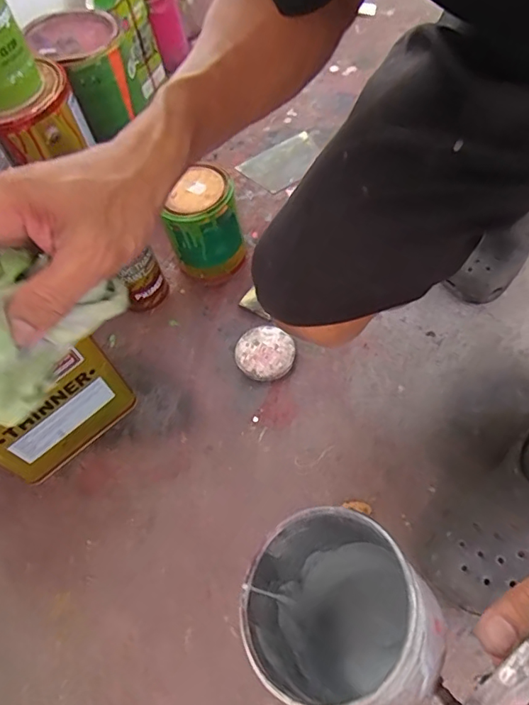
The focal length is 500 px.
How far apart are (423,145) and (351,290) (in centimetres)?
12.5

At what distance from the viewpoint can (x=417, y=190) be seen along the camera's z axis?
0.38 metres

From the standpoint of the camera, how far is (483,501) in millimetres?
486

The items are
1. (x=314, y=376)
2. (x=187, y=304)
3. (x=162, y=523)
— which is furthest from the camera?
(x=187, y=304)

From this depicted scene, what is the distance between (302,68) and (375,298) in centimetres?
18.2

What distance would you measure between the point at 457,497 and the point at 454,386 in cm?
13.6

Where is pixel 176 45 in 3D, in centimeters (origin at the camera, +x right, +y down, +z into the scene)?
(-17.9, -62.5, 101.8)

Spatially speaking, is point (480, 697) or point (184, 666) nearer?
point (480, 697)

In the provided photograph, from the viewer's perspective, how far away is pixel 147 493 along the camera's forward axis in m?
0.59

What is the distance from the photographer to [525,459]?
1.554 ft

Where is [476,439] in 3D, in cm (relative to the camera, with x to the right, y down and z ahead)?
(23.8, 9.7, 56.2)

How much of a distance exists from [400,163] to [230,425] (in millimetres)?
363

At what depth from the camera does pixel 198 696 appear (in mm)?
479

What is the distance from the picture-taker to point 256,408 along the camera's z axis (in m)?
0.62

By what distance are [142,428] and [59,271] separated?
15.34 inches

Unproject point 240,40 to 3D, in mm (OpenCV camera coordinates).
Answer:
(-16, -213, 341)

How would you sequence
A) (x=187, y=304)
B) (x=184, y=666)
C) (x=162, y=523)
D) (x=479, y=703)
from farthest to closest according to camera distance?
(x=187, y=304)
(x=162, y=523)
(x=184, y=666)
(x=479, y=703)

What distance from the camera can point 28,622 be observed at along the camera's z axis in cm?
54.1

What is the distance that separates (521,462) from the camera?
474 millimetres

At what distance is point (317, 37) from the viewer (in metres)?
0.37

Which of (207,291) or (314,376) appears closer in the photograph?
(314,376)

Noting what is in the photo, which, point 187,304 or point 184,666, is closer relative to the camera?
point 184,666

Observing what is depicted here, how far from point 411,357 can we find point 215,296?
0.946 feet
